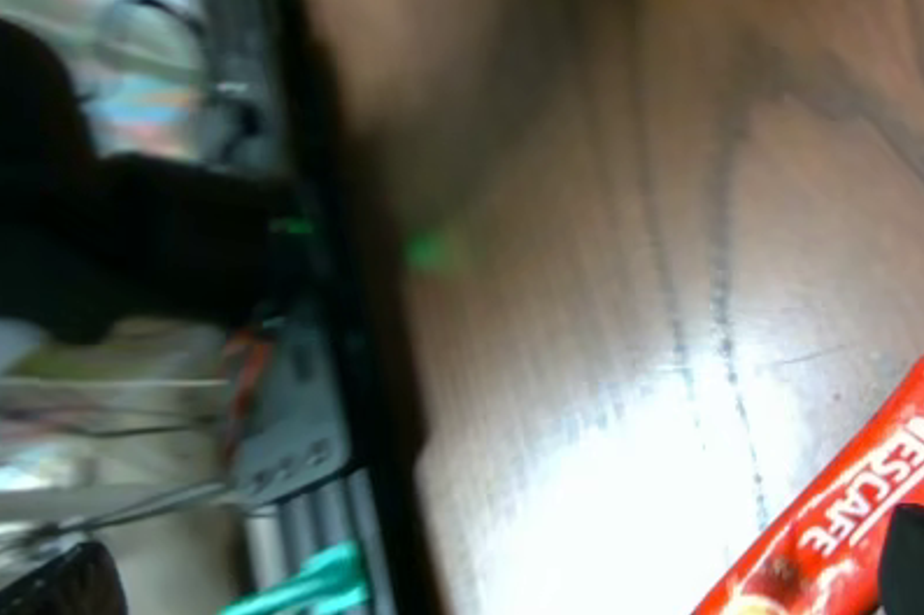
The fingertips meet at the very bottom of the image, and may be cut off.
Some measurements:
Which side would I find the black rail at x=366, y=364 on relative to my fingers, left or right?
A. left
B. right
A

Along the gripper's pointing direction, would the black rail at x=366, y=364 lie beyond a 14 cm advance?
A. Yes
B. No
A

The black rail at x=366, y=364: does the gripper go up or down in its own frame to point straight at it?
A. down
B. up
A

